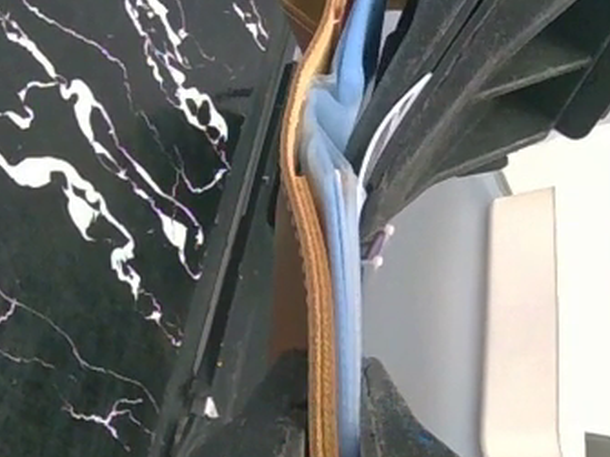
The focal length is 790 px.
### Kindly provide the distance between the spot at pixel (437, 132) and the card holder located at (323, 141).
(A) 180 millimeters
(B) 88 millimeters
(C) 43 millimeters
C

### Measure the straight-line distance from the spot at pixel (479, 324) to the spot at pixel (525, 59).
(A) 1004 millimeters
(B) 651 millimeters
B

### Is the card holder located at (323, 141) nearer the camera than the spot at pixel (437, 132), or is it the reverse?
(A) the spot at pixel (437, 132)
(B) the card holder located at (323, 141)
B

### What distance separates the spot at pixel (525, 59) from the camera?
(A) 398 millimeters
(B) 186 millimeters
B

